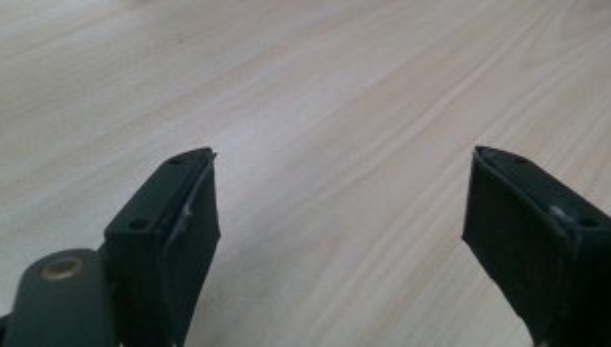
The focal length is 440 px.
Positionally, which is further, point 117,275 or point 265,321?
point 265,321

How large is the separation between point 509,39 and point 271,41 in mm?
127

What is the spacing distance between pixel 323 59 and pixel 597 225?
0.134 meters

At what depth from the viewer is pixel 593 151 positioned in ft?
0.658

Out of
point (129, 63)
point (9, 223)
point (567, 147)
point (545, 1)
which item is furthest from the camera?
point (545, 1)

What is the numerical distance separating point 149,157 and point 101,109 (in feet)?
0.081

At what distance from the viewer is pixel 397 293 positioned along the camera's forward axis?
148 millimetres

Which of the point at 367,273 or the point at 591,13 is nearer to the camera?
the point at 367,273

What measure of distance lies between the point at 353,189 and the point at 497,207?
76mm

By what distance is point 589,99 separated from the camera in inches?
8.53

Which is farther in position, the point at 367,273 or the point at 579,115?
the point at 579,115

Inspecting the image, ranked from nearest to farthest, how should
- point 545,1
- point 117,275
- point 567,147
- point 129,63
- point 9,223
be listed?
point 117,275
point 9,223
point 129,63
point 567,147
point 545,1

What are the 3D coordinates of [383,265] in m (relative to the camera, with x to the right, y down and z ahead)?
(0.027, 0.031, 0.151)

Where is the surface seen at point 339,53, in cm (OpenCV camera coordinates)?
(1.5, -5.2, 18.7)

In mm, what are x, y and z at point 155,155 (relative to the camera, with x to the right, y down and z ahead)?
(-51, -6, 146)

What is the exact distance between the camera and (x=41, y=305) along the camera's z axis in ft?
0.201

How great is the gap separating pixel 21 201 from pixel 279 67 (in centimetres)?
10.2

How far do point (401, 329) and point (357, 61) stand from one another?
0.358ft

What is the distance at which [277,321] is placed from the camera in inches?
5.28

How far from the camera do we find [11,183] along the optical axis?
0.131 m

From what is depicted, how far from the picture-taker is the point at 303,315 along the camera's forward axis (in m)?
0.137

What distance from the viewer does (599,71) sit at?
0.748 feet

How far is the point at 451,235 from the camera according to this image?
6.40 inches
